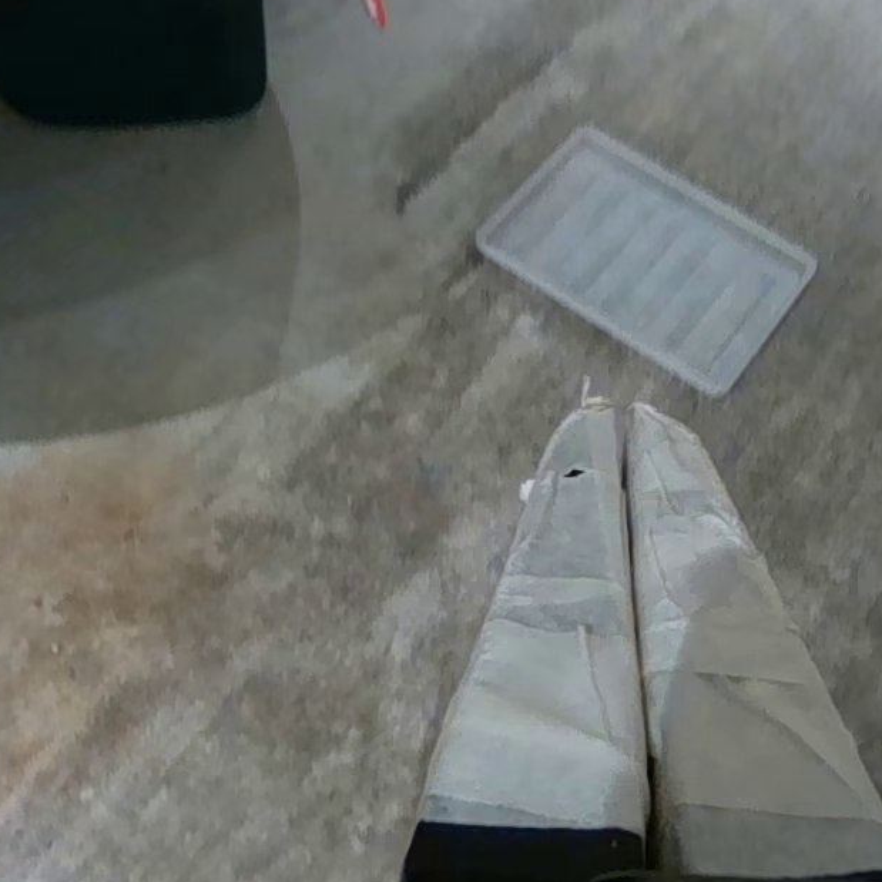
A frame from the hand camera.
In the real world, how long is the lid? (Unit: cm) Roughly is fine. 28 cm
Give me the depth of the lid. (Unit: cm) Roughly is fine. 86 cm
